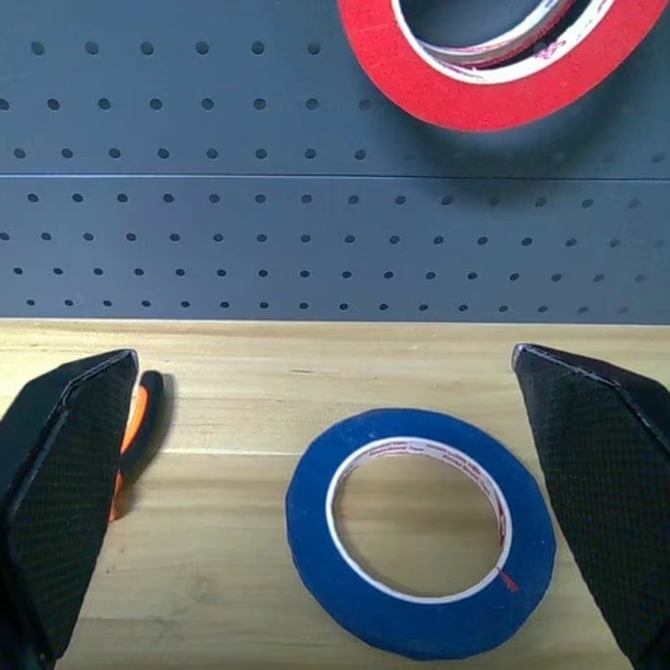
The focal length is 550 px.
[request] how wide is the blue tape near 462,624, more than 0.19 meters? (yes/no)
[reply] no
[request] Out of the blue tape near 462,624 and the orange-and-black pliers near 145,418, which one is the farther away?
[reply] The orange-and-black pliers, it's more distant.
